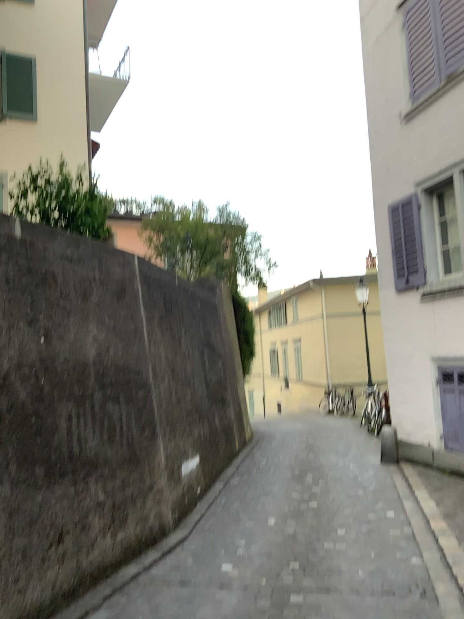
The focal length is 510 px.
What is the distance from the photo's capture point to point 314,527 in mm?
4832

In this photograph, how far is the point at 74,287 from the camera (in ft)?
13.7

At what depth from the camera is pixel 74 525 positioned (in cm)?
365

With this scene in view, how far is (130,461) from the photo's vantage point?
4.57 metres

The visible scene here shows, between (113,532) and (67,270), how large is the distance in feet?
6.90

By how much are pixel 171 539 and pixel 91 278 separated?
2.49m

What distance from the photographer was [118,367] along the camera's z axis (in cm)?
460

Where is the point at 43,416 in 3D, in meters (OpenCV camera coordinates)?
(-1.30, 0.74, 3.54)

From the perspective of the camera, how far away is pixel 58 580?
338 cm

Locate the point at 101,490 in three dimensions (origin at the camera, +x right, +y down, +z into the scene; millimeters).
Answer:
(-1030, 1435, 4035)

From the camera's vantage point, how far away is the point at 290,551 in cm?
429

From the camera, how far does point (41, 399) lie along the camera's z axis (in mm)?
3551

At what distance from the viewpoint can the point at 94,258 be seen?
4.45 m

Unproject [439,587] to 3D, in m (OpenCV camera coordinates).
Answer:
(1.45, 1.96, 3.61)
